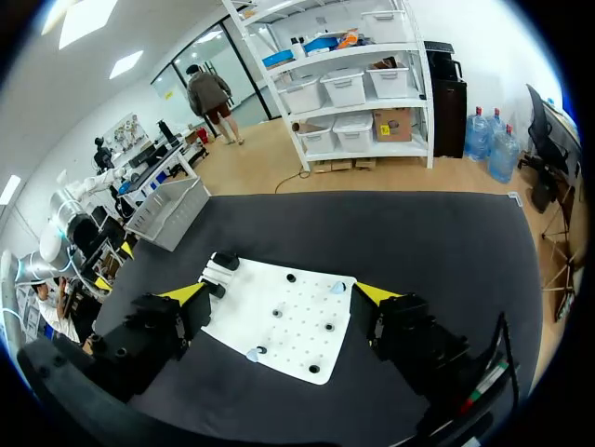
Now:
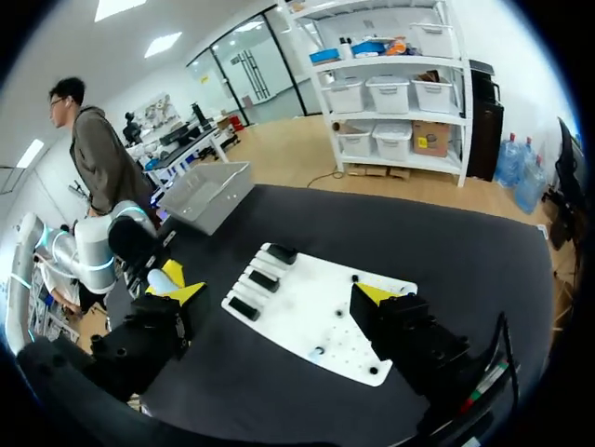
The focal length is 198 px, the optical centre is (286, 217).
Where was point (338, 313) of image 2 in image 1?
[276, 313]
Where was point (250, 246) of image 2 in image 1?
[203, 257]
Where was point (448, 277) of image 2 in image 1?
[395, 267]
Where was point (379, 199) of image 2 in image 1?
[320, 195]
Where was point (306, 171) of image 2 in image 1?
[274, 175]
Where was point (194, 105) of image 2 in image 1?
[161, 123]
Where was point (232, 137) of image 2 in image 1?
[201, 150]
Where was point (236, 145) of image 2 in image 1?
[205, 158]
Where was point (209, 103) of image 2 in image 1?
[176, 119]
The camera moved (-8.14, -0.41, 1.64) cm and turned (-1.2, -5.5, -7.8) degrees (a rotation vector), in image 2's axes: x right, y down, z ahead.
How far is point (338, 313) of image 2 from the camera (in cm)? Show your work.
Same point in image 1: (276, 313)
Lens distortion: too large to triangulate
Depth ~ 25.1 cm
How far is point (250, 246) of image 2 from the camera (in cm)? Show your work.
Same point in image 1: (203, 257)
Lens distortion: too large to triangulate
Depth ~ 42.3 cm
